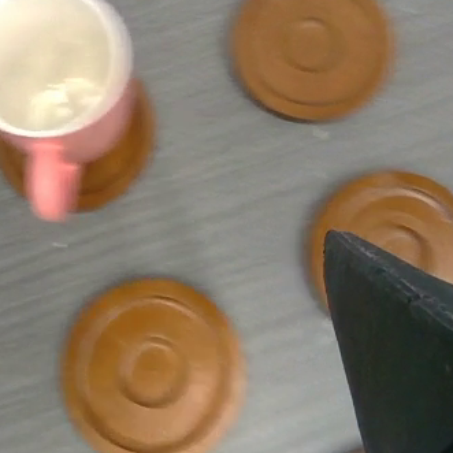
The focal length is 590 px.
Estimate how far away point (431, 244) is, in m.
0.365
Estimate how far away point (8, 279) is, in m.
0.378
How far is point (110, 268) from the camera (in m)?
0.377
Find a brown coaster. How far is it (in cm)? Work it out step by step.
Position in the image: (151, 364)
Edge pixels: (62, 374), (244, 374)
Apparent size = 244 − 62 = 182 px
True size ≈ 10.8 cm
Distance from the camera = focal length × true size / apparent size = 590 × 10.8 / 182 = 35.0 cm
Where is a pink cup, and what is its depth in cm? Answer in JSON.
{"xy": [43, 62], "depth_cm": 33.2}
